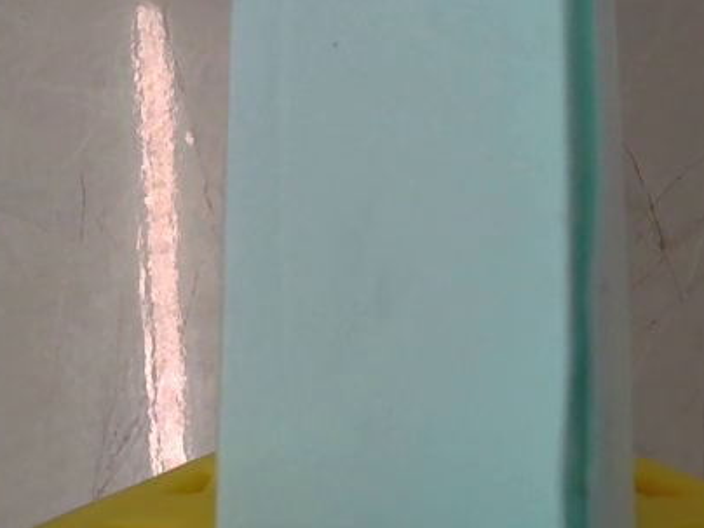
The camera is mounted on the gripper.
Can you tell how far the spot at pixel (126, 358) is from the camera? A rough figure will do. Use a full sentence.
The range from the camera to the spot at pixel (126, 358) is 18 centimetres.
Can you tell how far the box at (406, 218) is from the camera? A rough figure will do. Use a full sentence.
The range from the camera to the box at (406, 218) is 7 centimetres.
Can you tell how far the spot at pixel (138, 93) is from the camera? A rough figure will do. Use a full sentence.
The range from the camera to the spot at pixel (138, 93) is 19 centimetres.
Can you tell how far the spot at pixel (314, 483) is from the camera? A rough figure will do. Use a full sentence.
The range from the camera to the spot at pixel (314, 483) is 7 centimetres.
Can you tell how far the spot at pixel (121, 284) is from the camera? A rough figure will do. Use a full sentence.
The range from the camera to the spot at pixel (121, 284) is 18 centimetres.
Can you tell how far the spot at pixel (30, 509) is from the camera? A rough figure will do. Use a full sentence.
The range from the camera to the spot at pixel (30, 509) is 18 centimetres.
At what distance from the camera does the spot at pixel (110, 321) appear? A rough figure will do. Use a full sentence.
From where the picture was taken, the spot at pixel (110, 321) is about 18 centimetres away.
